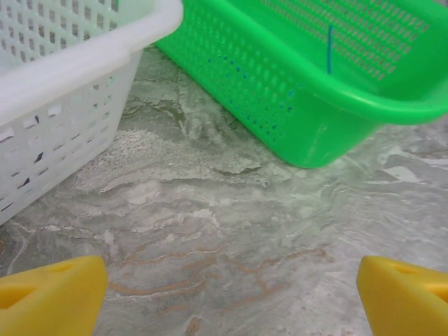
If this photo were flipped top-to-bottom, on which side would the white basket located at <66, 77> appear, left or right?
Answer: Left.
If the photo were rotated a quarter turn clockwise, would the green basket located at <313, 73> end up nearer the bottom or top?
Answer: Bottom.
